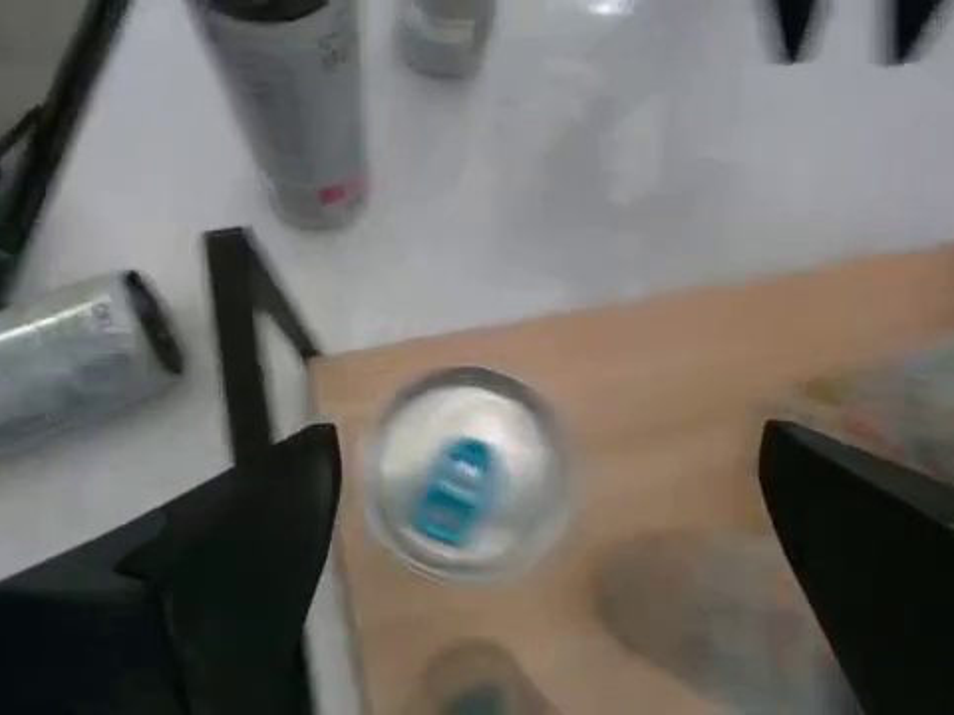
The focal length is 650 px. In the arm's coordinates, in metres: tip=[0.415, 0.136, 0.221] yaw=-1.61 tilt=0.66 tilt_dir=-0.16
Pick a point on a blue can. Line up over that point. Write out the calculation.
Blue can: at (462, 477)
Where the gripper would land: (514, 484)
Offset right in the picture ~ -0.013 m
Offset up in the picture ~ 0.000 m
Picture right, in the arm's axes = (cos(yaw), sin(yaw)) = (cos(-1.61), sin(-1.61)) = (-0.039, -0.999)
Picture up, in the arm's axes = (-sin(yaw), cos(yaw)) = (0.999, -0.039)
Move = offset right * picture right + offset up * picture up = -0.013 * (-0.039, -0.999) + 0.000 * (0.999, -0.039) = (0.001, 0.013) m
New position = tip + move = (0.415, 0.136) + (0.001, 0.013) = (0.416, 0.149) m
Length of the move = sqrt(0.001**2 + 0.013**2) = 0.013 m
Lined up before the move (within 0.02 m)? 0.013 < 0.02, so yes
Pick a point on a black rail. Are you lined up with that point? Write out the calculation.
Black rail: at (243, 320)
Where the gripper would land: (514, 484)
Offset right in the picture ~ -0.069 m
Offset up in the picture ~ 0.038 m
Picture right, in the arm's axes = (cos(yaw), sin(yaw)) = (cos(-1.61), sin(-1.61)) = (-0.039, -0.999)
Picture up, in the arm's axes = (-sin(yaw), cos(yaw)) = (0.999, -0.039)
Move = offset right * picture right + offset up * picture up = -0.069 * (-0.039, -0.999) + 0.038 * (0.999, -0.039) = (0.041, 0.067) m
New position = tip + move = (0.415, 0.136) + (0.041, 0.067) = (0.456, 0.203) m
Length of the move = sqrt(0.041**2 + 0.067**2) = 0.079 m
Lined up (within 0.02 m)? 0.079 >= 0.02, so no
